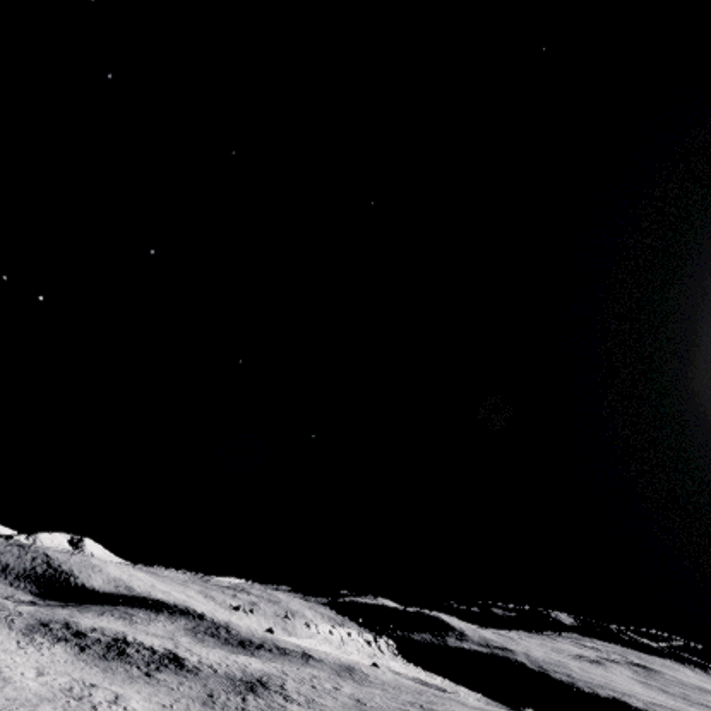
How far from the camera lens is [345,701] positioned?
1827 inches

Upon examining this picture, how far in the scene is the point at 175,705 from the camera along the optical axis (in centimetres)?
3442

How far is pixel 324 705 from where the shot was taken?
143ft

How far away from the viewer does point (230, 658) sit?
5560cm

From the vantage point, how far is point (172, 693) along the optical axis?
37.9 m

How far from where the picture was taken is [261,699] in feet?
135

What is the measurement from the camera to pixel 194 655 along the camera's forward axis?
2081 inches

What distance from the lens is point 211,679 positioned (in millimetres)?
45240

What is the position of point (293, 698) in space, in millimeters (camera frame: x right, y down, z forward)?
(-5244, 30019, 43936)

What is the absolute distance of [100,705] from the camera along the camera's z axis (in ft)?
100
